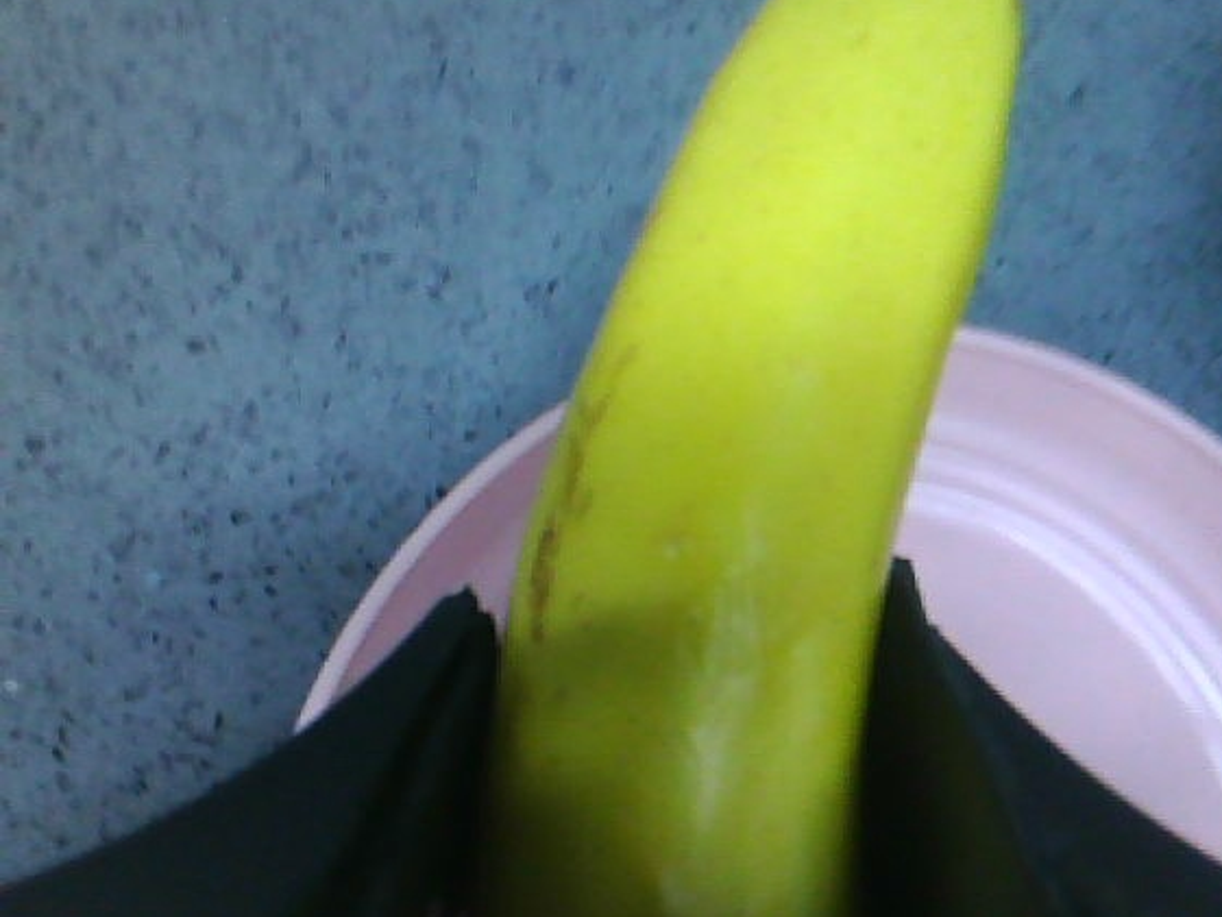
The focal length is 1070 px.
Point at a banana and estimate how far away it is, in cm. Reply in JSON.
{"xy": [704, 558], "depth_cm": 9.8}
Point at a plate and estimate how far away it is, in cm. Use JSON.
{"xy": [1140, 591], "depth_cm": 19.7}
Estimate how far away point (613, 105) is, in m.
0.230
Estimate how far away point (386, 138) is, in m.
0.221
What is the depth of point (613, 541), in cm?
10.1
